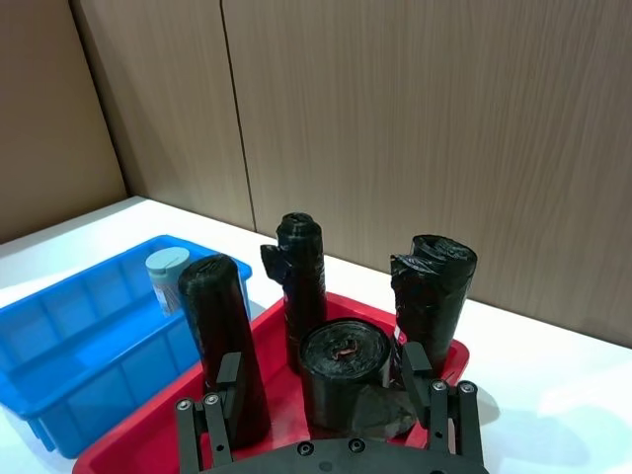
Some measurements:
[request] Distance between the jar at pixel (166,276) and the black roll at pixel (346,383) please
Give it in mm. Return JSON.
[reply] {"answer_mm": 312}
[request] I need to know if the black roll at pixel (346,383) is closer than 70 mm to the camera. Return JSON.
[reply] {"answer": false}
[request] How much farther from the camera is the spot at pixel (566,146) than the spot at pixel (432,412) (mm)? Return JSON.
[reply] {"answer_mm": 221}
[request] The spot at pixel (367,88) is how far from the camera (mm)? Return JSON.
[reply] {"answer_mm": 444}
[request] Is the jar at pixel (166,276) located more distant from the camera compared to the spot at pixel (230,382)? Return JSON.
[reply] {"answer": true}
